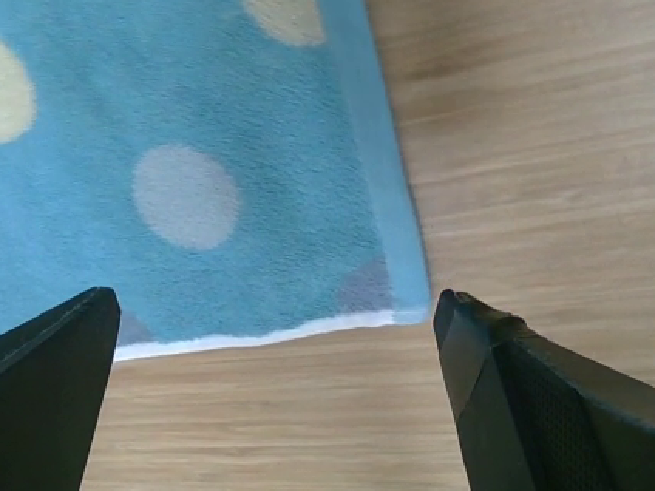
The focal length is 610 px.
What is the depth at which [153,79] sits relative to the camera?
21.1cm

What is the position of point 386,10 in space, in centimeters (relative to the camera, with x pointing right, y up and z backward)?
(1.8, 7.3, -18.6)

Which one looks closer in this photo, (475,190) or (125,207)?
(475,190)

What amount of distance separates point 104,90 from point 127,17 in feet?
0.10

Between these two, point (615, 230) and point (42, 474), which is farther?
point (615, 230)

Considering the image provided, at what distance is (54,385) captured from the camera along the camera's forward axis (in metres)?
0.11

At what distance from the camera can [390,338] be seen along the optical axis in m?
0.24

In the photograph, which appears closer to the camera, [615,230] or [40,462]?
[40,462]

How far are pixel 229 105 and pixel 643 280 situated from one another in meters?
0.15

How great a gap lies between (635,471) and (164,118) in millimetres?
188

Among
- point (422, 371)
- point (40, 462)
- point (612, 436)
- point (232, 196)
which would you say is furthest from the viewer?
point (422, 371)

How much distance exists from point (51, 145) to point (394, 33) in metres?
0.14

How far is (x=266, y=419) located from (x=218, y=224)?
99 millimetres

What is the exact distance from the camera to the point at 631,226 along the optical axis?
20.3 centimetres

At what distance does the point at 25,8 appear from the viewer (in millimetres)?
207

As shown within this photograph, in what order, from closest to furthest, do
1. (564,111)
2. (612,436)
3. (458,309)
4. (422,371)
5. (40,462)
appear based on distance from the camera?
(612,436)
(40,462)
(458,309)
(564,111)
(422,371)

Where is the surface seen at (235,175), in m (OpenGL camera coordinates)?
(-0.034, 0.026, -0.223)

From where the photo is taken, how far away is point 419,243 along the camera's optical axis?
220 millimetres

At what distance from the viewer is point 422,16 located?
0.18 m

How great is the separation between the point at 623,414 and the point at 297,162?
15.2 centimetres

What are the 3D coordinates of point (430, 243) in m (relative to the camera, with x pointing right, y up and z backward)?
(0.036, 0.001, -0.220)

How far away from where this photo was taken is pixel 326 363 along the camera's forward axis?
0.26 meters

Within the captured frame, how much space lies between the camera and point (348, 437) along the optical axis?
0.892ft
